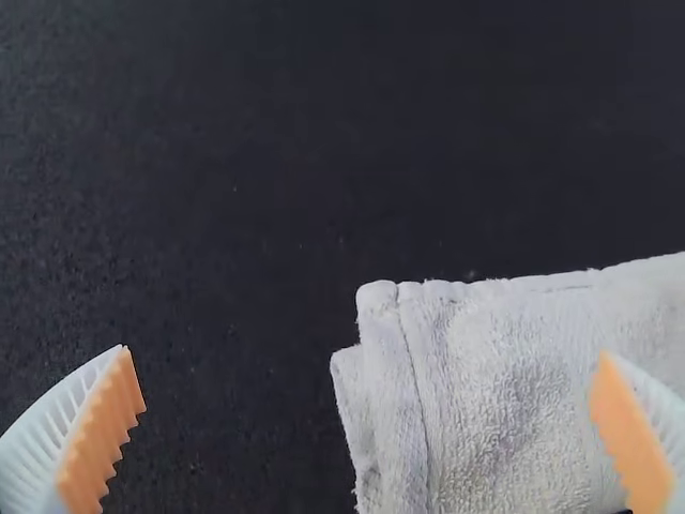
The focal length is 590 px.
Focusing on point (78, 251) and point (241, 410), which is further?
point (78, 251)

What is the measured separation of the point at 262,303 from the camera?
0.21 meters

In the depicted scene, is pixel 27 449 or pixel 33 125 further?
pixel 33 125

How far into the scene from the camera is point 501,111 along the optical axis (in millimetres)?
264

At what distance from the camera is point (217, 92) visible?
0.842 ft

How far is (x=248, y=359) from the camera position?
0.655 feet

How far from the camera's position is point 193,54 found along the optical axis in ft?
0.88

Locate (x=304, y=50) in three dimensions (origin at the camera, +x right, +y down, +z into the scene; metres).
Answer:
(-0.032, -0.107, 0.274)

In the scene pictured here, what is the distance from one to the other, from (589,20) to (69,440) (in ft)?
1.14

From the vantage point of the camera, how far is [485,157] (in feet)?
0.82

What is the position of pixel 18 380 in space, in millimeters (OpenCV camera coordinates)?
(-135, 44, 185)

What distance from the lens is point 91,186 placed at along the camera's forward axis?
227 millimetres

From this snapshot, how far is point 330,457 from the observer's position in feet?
0.61

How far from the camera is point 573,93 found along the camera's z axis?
0.28m

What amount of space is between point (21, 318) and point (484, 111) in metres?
0.22

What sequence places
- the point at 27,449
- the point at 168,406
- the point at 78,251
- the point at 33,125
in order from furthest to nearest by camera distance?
the point at 33,125 > the point at 78,251 > the point at 168,406 > the point at 27,449

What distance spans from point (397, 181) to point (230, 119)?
0.262 feet

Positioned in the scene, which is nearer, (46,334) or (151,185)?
(46,334)

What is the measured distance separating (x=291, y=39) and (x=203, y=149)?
0.267ft

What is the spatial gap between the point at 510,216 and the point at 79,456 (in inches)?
7.53

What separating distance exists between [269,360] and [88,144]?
0.446 ft

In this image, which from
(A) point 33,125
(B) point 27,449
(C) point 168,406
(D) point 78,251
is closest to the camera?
(B) point 27,449

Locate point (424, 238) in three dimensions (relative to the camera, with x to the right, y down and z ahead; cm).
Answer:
(2.1, -1.1, 22.8)
